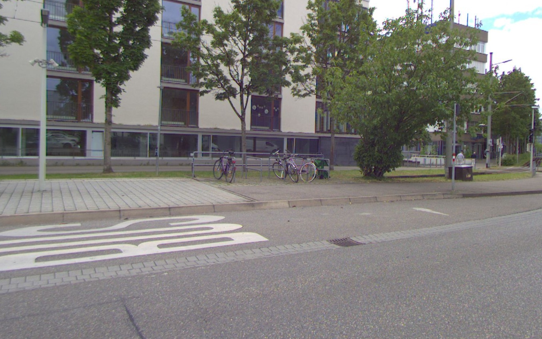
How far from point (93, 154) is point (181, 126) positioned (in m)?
5.22

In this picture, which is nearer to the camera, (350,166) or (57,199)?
(57,199)

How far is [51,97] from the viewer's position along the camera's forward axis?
955 inches

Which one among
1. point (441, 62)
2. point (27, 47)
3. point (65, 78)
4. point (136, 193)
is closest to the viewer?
point (136, 193)

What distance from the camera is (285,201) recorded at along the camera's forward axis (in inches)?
386

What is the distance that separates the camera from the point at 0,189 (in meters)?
9.23

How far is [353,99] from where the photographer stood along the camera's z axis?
14.5m

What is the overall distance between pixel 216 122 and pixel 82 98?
867cm

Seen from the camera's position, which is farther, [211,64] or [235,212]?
[211,64]

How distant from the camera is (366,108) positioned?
1393 cm

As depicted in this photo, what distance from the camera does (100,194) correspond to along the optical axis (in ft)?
29.8

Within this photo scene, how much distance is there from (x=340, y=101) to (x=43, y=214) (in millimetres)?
9586

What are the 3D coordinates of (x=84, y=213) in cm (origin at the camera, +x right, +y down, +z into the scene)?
(-353, 80, 754)

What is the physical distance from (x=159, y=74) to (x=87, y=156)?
264 inches

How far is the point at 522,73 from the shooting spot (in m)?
54.1

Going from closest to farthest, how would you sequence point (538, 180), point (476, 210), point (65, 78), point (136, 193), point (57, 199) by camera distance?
point (57, 199), point (136, 193), point (476, 210), point (538, 180), point (65, 78)

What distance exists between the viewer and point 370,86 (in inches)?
544

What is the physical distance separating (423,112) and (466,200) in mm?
3848

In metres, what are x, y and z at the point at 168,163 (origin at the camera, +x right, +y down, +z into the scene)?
(-5.95, -0.34, 22.87)

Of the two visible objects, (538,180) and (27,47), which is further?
(27,47)

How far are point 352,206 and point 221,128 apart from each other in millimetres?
17055

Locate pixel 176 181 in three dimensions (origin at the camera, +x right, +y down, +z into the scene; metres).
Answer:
(-2.88, 0.35, 12.07)

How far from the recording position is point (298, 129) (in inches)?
1142
